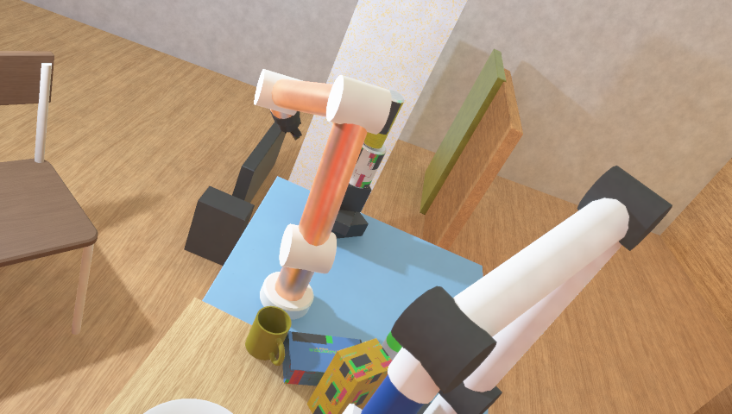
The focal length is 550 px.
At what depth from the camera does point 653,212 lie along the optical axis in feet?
2.344

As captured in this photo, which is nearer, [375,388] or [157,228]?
[375,388]

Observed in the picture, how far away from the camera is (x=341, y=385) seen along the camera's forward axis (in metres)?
0.908

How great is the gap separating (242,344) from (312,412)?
183 millimetres

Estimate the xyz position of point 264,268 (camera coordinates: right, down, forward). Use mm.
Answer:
(-224, 136, 1217)

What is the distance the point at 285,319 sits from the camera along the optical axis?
104.0 centimetres

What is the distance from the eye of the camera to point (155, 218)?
2480 mm

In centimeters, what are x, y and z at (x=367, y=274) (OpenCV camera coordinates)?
(0.3, 16.5, 133.8)

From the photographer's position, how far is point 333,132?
97.8 centimetres

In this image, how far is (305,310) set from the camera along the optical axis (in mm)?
1132

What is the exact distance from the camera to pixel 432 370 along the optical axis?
59.8 cm

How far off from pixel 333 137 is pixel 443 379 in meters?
0.516

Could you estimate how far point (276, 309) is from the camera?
1039 mm

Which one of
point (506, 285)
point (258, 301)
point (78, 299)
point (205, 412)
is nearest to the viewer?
point (506, 285)

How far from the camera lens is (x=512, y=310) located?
63.7 centimetres

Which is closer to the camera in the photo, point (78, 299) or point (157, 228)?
point (78, 299)

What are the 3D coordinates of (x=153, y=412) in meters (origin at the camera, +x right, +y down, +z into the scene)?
(-0.329, 0.318, 0.852)

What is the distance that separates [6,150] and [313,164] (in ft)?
4.561

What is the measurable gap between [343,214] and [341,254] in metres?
0.098

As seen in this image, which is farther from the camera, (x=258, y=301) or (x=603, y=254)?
(x=258, y=301)

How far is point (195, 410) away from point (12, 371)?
1195 millimetres

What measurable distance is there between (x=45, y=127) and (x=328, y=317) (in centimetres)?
119.7

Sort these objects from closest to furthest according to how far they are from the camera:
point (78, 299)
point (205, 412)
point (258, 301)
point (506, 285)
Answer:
point (506, 285)
point (205, 412)
point (258, 301)
point (78, 299)
